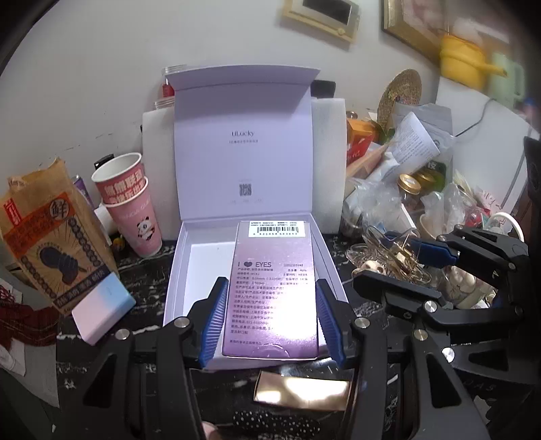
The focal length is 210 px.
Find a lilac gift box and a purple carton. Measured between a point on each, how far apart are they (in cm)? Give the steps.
Lilac gift box: at (243, 121), depth ~ 29.4 cm
Purple carton: at (271, 318), depth ~ 10.3 cm
Offset in the image plane ~ 22.1 cm
Depth offset = 29.4 - 10.3 = 19.1 cm
Total distance = sqrt(offset in the image plane**2 + depth offset**2) = sqrt(22.1**2 + 19.1**2) = 29.2 cm
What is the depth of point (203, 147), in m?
0.30
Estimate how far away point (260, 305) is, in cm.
10.8
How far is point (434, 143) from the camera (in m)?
0.35
